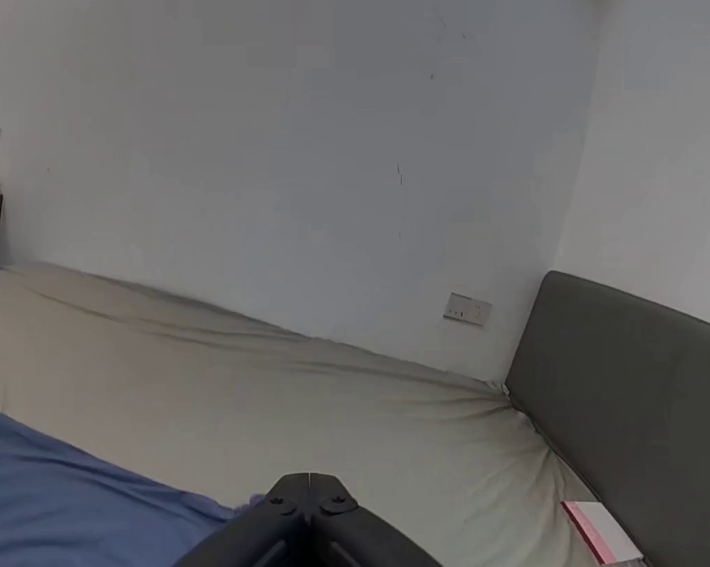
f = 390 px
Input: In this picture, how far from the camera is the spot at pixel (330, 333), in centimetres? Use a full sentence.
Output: The distance from the camera to the spot at pixel (330, 333) is 143.8 cm.
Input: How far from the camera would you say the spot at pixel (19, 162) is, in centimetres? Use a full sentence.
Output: From the lens, the spot at pixel (19, 162) is about 121.3 cm away.
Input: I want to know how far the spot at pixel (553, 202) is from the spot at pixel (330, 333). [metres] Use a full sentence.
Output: The real-world distance between the spot at pixel (553, 202) and the spot at pixel (330, 333) is approximately 1.001 m.
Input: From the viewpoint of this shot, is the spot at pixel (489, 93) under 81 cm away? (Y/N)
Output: N.
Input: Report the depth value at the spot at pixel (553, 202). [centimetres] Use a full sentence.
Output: Relative to the camera, the spot at pixel (553, 202) sits at a depth of 140.4 cm.
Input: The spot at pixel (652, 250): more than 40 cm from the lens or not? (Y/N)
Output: Y.
